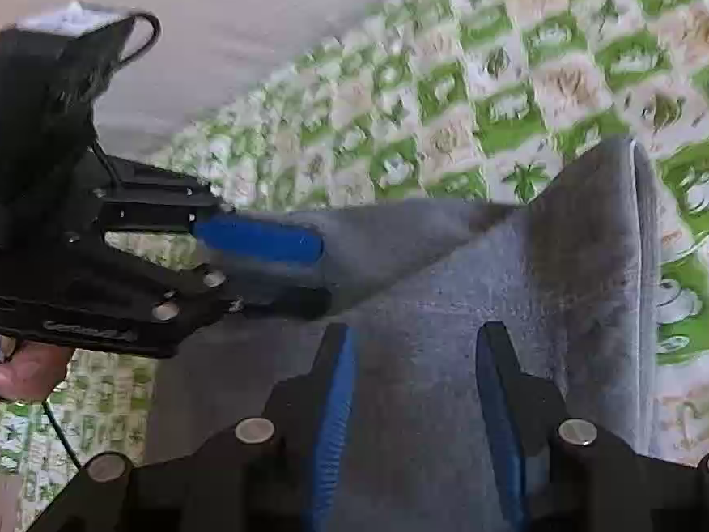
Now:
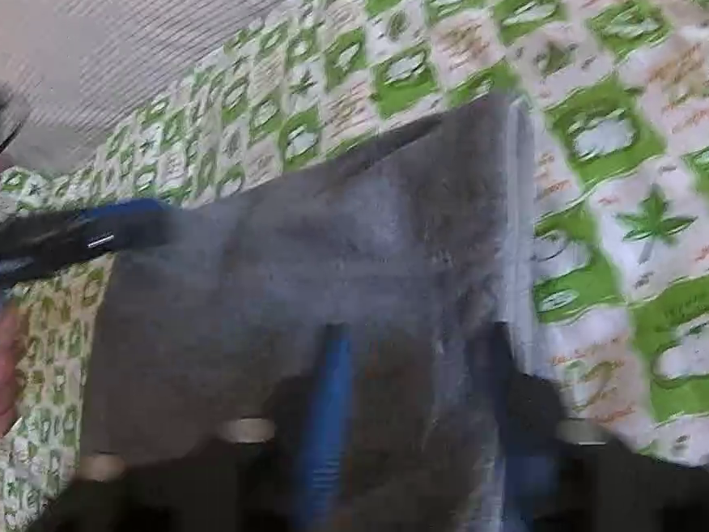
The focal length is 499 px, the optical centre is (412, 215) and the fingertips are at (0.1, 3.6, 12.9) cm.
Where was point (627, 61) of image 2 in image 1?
out of view
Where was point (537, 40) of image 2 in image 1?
[644, 91]
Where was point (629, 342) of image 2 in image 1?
out of view
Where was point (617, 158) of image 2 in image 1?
out of view
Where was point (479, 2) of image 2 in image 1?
[581, 45]
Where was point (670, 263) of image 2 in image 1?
out of view
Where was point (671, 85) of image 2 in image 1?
out of view
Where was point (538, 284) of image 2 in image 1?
[657, 326]
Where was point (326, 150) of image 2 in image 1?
[426, 183]
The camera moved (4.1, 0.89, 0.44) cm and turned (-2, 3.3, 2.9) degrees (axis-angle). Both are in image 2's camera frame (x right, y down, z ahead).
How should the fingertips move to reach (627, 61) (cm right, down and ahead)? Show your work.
Match in image 1: out of view, so can't triangulate
Estimated depth ≈ 19.8 cm
Right of the camera ≈ 9.5 cm
Down from the camera ≈ -6.7 cm
Offset = (right, down, depth) - fingertips = (9.5, -6.7, 19.8) - (0.1, 3.6, 12.9) = (9.4, -10.3, 6.9) cm
Between the fingers? no
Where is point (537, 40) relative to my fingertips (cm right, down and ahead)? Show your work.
Match in image 1: (644, 91)
Lens distortion: too large to triangulate
Estimated depth ≈ 23.5 cm
Right of the camera ≈ 6.3 cm
Down from the camera ≈ -8.8 cm
Offset = (right, down, depth) - fingertips = (6.3, -8.8, 23.5) - (0.1, 3.6, 12.9) = (6.2, -12.4, 10.6) cm
Between the fingers? no
